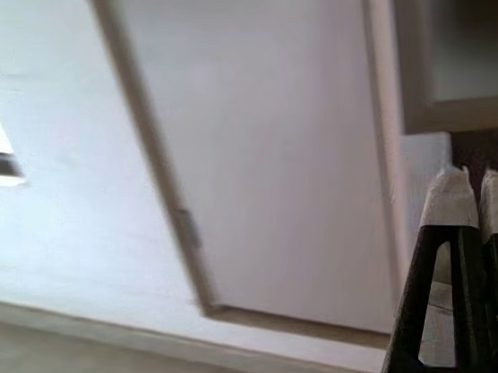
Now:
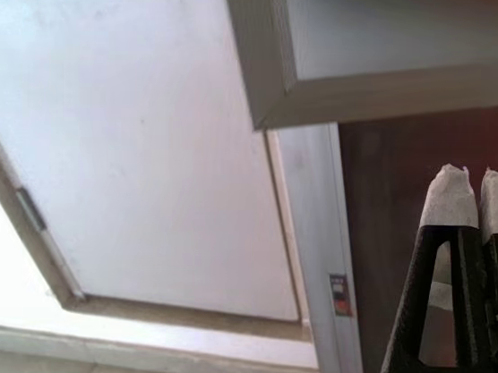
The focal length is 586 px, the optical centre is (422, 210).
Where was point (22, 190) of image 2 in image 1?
[185, 213]
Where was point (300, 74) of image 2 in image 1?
[437, 97]
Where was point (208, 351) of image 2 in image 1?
[318, 359]
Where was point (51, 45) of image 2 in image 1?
[226, 95]
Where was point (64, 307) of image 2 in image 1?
[203, 315]
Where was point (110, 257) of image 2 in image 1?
[246, 271]
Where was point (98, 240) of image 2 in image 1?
[239, 256]
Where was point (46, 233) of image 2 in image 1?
[199, 250]
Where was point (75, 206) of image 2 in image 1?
[225, 226]
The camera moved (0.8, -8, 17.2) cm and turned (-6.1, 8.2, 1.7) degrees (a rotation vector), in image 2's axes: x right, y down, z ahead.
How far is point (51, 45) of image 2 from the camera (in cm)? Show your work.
Match in image 1: (226, 95)
Lens distortion: small
Without the rotation = (226, 95) rotated by (6.1, -8.2, -1.7) degrees = (115, 27)
Shift in x = 115 - 51 = 64 px
Pixels from centre = 115 - 422 = -307 px
Depth = (focal length × move right - pixels from centre × move ahead) / shift = (586 × 0.8 - (-307) × 17.2) / 64 = (468.8 - (-5280.4)) / 64 = 5749.2 / 64 = 89.8 cm
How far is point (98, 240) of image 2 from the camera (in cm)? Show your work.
Match in image 1: (239, 256)
Lens distortion: small
Without the rotation = (239, 256) rotated by (6.1, -8.2, -1.7) degrees = (143, 201)
Shift in x = 143 - 98 = 45 px
Pixels from centre = 143 - 422 = -279 px
Depth = (focal length × move right - pixels from centre × move ahead) / shift = (586 × 0.8 - (-279) × 17.2) / 45 = (468.8 - (-4798.8)) / 45 = 5267.6 / 45 = 117.1 cm
